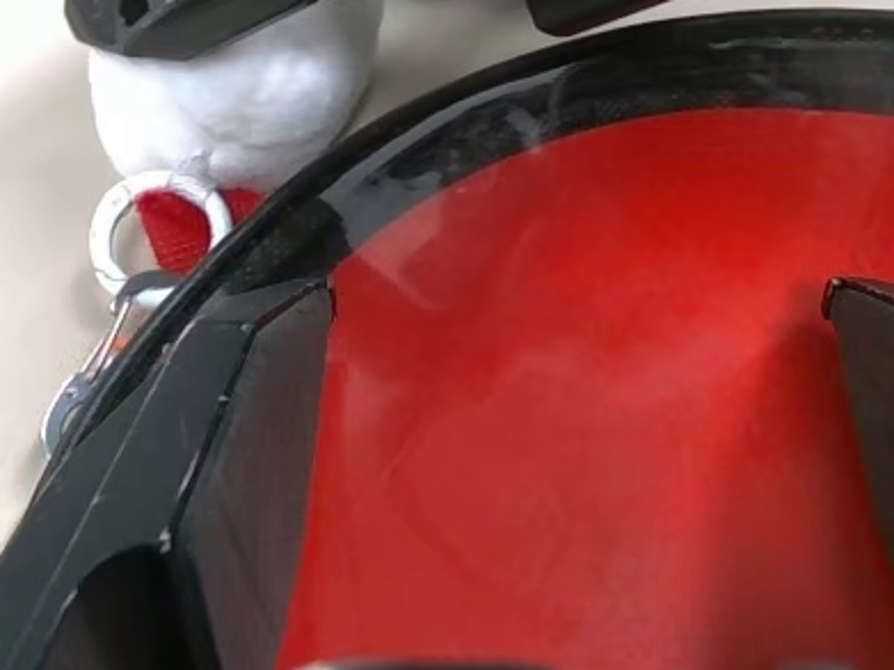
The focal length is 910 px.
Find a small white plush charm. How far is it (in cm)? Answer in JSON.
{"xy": [236, 115], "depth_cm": 14.3}
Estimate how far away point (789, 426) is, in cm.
10.3
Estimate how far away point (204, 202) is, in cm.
13.7
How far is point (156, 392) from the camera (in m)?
0.069
